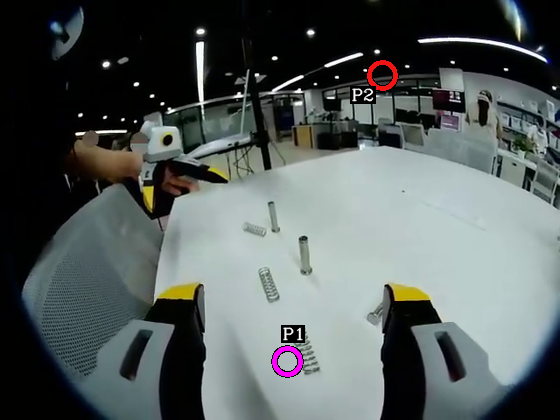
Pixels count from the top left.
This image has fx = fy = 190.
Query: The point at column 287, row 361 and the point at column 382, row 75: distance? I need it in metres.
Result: ~6.29 m
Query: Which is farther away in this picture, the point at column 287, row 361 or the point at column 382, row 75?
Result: The point at column 382, row 75
